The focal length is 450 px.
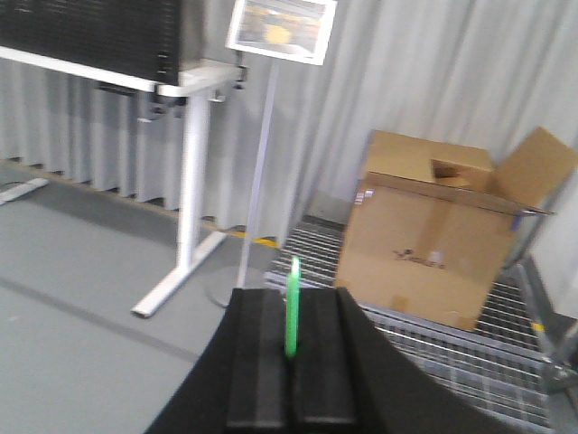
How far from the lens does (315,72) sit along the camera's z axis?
1826mm

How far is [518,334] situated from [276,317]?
170.4 centimetres

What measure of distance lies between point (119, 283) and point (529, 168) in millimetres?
1542

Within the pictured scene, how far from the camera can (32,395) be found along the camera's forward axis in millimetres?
1275

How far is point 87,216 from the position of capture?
216.0 centimetres

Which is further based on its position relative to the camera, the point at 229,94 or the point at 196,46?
the point at 229,94

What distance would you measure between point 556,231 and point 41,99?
2514mm

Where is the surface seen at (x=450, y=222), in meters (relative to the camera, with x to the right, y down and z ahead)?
(0.500, 0.065, 1.374)

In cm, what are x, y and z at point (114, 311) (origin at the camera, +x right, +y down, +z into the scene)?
(-62.5, 39.7, 162.5)

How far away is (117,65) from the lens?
4.431 ft

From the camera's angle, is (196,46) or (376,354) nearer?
(376,354)

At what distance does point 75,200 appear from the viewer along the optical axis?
228.0 centimetres

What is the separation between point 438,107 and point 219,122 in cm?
95.4

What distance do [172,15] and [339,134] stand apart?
38.10 inches

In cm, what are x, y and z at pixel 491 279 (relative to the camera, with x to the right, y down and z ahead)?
(64.3, 24.6, 141.0)

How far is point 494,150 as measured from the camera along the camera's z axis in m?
1.866

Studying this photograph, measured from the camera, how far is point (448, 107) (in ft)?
6.049

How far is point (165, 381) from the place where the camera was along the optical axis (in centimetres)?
139.0

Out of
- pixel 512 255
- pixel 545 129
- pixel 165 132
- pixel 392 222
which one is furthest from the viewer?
pixel 165 132

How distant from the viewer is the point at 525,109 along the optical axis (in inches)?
67.20

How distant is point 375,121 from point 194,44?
874 millimetres

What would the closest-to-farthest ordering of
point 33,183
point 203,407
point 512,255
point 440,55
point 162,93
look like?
point 203,407 < point 162,93 < point 440,55 < point 512,255 < point 33,183

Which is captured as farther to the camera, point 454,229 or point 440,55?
point 440,55
